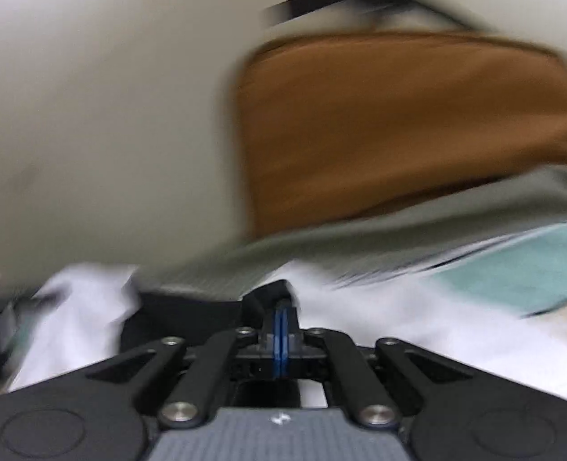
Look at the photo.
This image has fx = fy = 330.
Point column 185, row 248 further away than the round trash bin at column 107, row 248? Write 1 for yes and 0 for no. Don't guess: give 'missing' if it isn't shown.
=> missing
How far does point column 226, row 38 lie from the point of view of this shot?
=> about 25.9 centimeters
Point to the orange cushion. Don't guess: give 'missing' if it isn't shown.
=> column 411, row 127
